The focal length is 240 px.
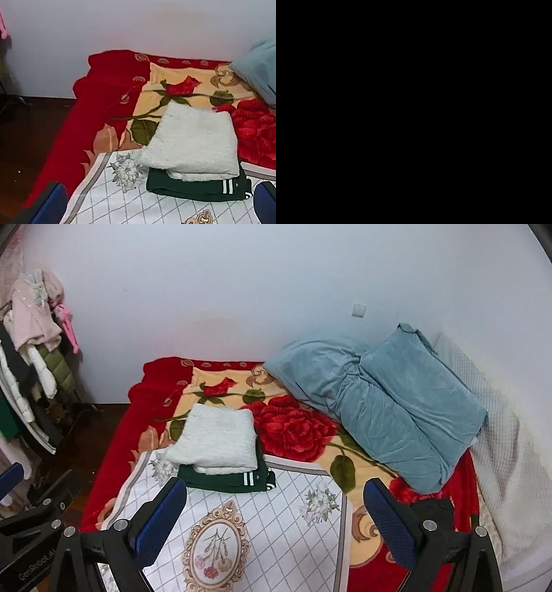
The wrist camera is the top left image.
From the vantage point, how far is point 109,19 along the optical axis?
4.081 feet

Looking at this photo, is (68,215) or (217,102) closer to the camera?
(68,215)

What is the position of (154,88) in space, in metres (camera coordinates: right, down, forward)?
(0.077, -0.113, 1.117)

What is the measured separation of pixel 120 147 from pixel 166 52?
67.0 centimetres

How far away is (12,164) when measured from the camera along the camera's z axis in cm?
139.9

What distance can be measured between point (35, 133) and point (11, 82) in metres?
0.566

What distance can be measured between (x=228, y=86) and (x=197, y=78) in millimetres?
164

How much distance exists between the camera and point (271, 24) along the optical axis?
3.391 ft

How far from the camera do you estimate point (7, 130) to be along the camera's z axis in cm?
162.3

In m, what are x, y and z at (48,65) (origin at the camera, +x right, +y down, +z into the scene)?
(-0.648, -0.327, 1.571)

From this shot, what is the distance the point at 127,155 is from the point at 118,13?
0.788 metres

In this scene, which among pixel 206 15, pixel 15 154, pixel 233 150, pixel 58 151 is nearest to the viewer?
pixel 233 150

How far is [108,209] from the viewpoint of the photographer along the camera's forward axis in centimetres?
70.7

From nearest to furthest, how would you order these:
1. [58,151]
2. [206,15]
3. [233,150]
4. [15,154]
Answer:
[233,150] < [58,151] < [206,15] < [15,154]

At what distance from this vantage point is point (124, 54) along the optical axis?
1.311 metres

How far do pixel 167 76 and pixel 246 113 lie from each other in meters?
0.440

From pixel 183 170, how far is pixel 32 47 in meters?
1.346

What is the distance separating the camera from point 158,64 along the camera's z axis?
4.100ft

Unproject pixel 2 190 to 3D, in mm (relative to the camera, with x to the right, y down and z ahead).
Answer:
(-875, 490, 1257)

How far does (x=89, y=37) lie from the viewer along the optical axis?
1343mm

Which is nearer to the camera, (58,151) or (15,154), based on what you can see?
(58,151)

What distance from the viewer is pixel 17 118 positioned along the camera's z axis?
1711mm

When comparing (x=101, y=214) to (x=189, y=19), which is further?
(x=189, y=19)
